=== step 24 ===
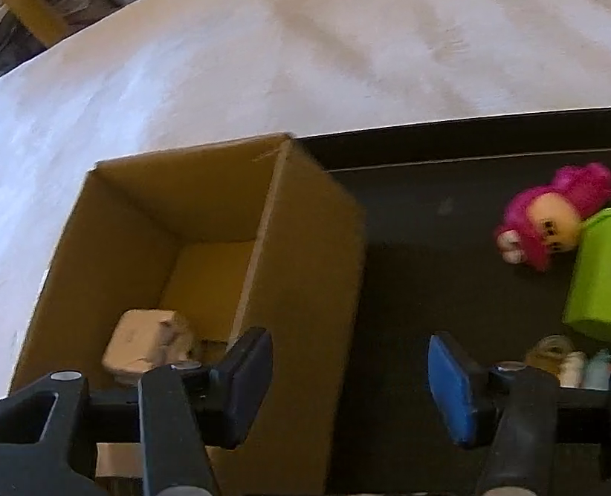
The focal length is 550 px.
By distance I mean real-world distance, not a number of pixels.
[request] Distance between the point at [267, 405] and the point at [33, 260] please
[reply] 0.398m
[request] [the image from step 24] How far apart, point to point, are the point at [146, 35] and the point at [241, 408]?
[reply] 0.666m
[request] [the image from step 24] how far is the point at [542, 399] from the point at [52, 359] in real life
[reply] 0.291m
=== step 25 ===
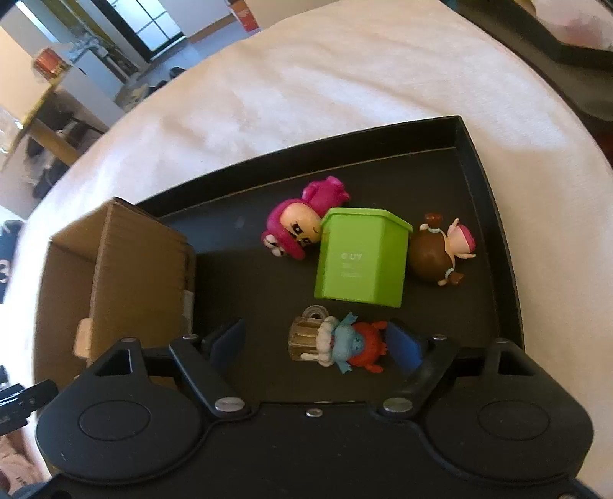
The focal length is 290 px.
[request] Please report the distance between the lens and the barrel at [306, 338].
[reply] 0.170m
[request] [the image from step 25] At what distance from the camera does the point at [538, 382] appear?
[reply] 0.052m
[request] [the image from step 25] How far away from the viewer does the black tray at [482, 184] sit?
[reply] 0.153m
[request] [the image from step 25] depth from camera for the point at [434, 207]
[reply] 0.185m
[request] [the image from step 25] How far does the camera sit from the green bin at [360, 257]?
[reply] 0.146m
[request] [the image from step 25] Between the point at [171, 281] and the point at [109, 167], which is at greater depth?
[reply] The point at [109, 167]
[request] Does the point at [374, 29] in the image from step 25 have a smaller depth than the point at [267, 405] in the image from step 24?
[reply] Nope
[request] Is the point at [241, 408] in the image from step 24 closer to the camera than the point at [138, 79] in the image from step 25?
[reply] Yep
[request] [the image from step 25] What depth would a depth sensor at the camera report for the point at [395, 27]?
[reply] 0.294m
